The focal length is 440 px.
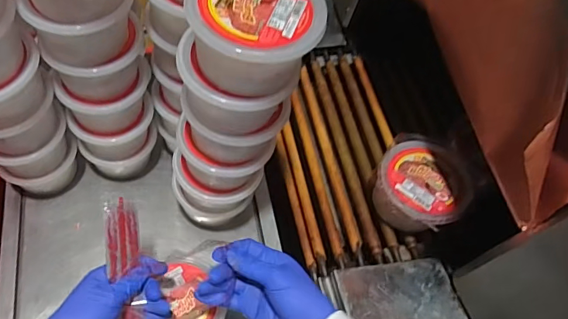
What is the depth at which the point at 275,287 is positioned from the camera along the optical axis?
1.419 feet

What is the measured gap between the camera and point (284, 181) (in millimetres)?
692

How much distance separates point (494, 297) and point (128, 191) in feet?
1.682

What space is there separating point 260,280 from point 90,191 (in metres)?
0.356

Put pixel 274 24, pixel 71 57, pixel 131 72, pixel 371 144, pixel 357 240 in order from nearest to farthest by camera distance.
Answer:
1. pixel 274 24
2. pixel 71 57
3. pixel 131 72
4. pixel 357 240
5. pixel 371 144

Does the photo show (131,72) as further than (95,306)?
Yes

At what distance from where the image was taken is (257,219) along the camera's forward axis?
689mm

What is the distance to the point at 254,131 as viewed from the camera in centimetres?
47.9

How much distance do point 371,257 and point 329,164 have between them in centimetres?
15.1

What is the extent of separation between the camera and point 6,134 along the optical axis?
1.616 feet

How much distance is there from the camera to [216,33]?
0.358m

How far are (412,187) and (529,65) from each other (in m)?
0.203

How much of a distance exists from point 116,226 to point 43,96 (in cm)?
19.4

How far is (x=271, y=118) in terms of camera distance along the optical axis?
0.482 meters

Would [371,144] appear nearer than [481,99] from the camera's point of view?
No

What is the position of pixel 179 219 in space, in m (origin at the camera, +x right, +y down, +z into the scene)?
(-0.163, 0.093, 0.664)

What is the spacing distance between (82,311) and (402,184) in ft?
1.359

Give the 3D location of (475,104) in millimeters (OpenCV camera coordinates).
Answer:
(194, -56, 503)

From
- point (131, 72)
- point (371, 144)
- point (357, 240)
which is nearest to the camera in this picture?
point (131, 72)

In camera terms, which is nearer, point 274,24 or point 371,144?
point 274,24

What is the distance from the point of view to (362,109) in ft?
2.477

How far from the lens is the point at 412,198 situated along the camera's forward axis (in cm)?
58.8

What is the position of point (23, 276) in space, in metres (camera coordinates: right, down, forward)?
(-0.369, 0.166, 0.569)
